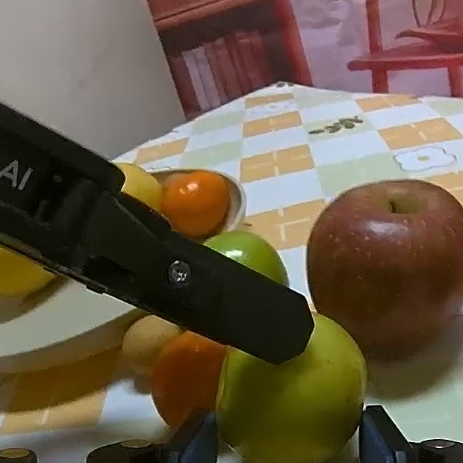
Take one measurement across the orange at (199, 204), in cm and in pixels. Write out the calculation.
True size ≈ 3.9 cm
Edges: (162, 199), (228, 209)
Size in pixels = √((228 − 162)² + (209 − 199)²) = 67 px
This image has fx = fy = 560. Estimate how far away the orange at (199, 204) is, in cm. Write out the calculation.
Depth = focal length × true size / size in pixels = 560 × 3.9 / 67 = 32.6 cm
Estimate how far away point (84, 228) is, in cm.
8.6
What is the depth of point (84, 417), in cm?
22.0
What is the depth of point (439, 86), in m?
0.845
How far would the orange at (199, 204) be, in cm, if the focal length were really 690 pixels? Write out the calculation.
Depth = focal length × true size / size in pixels = 690 × 3.9 / 67 = 40.2 cm
